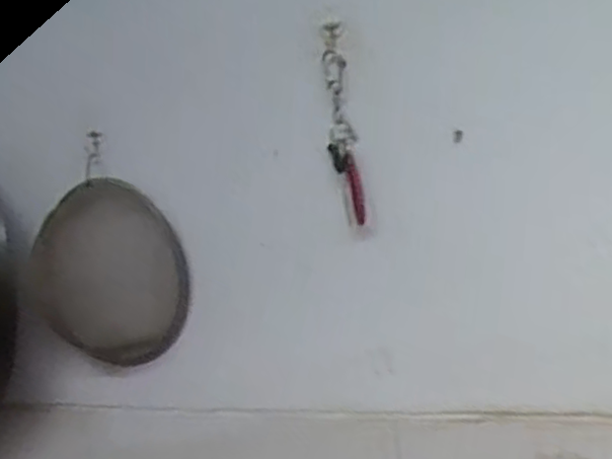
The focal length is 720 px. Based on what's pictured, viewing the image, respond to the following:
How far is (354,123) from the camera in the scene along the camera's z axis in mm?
673

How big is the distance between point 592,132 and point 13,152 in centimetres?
67.0

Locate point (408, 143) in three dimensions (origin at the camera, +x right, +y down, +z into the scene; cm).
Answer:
(9.3, -7.8, 65.3)

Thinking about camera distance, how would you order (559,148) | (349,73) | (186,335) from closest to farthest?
1. (559,148)
2. (349,73)
3. (186,335)

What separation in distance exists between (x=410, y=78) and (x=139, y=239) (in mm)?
429

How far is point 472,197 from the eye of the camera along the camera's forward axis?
25.36 inches

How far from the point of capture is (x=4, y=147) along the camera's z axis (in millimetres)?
882

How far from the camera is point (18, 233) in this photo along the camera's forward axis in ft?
2.79

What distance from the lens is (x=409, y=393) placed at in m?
0.69

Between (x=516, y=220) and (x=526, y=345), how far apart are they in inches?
4.47

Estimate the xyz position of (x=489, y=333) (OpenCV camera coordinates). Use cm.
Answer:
(16.8, 9.5, 66.1)

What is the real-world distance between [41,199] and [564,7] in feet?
2.10

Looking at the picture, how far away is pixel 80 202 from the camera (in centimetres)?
81.8

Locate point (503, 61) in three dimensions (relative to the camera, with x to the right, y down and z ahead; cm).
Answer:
(16.8, -14.4, 61.7)

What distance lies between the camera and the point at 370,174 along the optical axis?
0.67 metres

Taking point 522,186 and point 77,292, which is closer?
point 522,186

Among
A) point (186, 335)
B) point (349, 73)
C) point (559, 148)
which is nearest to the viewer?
point (559, 148)

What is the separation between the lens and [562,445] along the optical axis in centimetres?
63.5

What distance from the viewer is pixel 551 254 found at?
636 millimetres

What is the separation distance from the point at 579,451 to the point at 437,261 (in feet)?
0.67

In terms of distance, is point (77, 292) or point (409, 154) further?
point (77, 292)

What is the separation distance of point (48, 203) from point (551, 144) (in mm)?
613

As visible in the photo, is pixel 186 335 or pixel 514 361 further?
pixel 186 335
